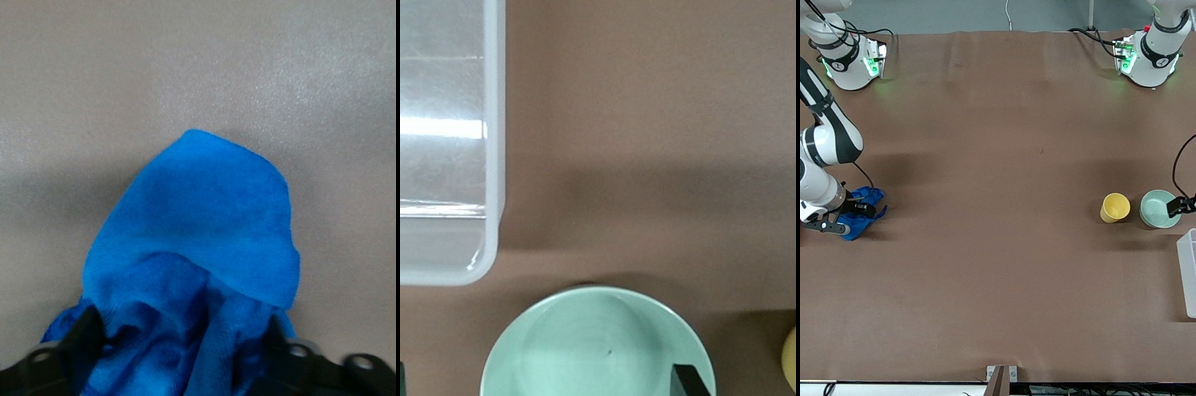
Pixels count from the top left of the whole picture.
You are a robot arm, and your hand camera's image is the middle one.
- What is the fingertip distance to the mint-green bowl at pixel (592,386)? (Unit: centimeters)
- 11.7 cm
